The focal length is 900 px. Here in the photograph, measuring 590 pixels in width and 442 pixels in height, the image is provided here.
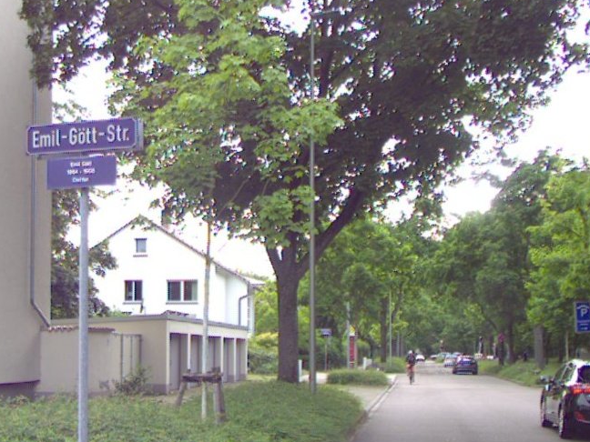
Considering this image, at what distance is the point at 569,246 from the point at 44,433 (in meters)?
37.1

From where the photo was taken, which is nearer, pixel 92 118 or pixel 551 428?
pixel 92 118

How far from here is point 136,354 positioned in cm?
2862

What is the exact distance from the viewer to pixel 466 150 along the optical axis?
2277 cm

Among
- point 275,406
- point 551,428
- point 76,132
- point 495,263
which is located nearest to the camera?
point 76,132

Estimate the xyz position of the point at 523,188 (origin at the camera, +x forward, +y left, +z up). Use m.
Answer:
(60.98, -13.86, 1.73)

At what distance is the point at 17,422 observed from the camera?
6.43 metres

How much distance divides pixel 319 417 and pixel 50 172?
10.2 m

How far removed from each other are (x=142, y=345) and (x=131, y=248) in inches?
1078

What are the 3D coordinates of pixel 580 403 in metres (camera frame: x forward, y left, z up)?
(16.51, -4.82, -3.08)

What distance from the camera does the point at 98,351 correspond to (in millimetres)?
24550

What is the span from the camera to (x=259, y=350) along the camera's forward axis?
54.7 meters

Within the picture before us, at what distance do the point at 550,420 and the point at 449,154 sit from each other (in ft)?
20.1

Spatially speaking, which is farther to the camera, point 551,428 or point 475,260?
point 475,260

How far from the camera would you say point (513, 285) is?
205ft

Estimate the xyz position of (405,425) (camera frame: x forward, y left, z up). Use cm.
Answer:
(1847, -217, -396)

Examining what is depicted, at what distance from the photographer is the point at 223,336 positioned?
3991cm

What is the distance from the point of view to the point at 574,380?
55.3 feet

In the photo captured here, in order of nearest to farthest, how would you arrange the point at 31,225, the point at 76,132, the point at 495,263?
the point at 76,132
the point at 31,225
the point at 495,263

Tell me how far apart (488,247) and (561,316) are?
1065 cm

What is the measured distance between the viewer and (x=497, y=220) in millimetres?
59595

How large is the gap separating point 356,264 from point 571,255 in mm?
9928

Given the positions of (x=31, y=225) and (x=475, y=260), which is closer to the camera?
(x=31, y=225)
